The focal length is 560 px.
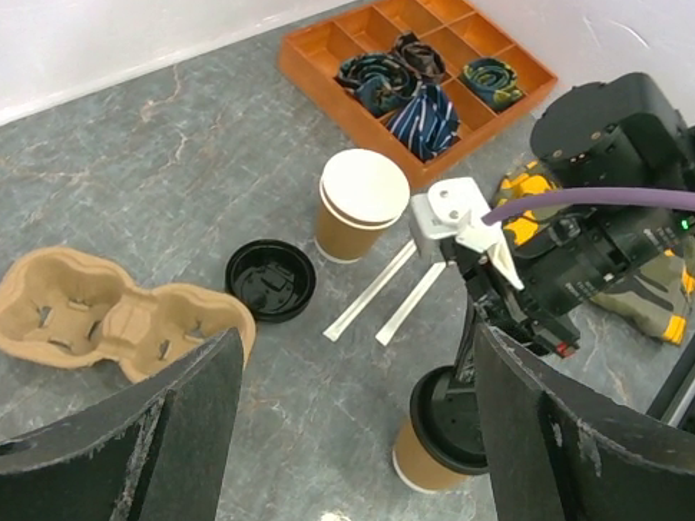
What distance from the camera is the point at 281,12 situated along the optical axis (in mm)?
810

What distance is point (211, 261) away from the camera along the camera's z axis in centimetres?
58.7

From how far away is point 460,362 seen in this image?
437mm

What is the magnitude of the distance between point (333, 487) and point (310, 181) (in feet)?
1.148

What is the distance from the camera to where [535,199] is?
0.307m

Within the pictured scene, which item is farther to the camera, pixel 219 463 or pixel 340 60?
pixel 340 60

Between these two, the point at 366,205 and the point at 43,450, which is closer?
the point at 43,450

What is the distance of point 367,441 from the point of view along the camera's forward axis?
1.742 feet

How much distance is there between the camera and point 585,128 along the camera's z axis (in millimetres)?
299

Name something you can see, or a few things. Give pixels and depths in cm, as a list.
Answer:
- loose black lid [272, 278]: 57.9 cm

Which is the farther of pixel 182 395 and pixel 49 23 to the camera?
pixel 49 23

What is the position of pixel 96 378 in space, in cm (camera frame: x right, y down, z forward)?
(-22.0, 10.4, 49.6)

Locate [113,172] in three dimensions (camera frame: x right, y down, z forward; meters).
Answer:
(-0.251, -0.095, 0.611)

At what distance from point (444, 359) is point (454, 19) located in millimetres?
544

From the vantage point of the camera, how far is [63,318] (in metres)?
0.514

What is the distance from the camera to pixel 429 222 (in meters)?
0.330

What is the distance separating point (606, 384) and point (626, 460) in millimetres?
646

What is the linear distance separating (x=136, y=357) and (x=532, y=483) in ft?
1.443
